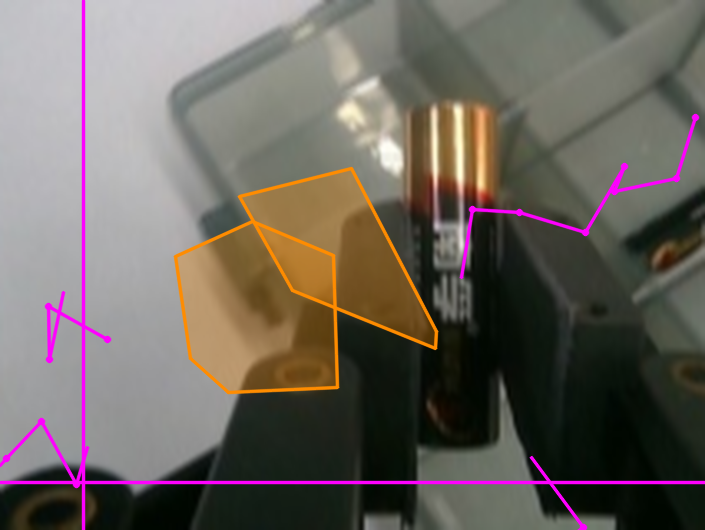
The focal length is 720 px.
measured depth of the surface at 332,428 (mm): 63
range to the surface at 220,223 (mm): 167
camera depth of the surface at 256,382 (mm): 70
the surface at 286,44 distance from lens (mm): 173
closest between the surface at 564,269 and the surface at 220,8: surface at 564,269
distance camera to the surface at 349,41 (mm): 186
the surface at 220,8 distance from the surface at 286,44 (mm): 62
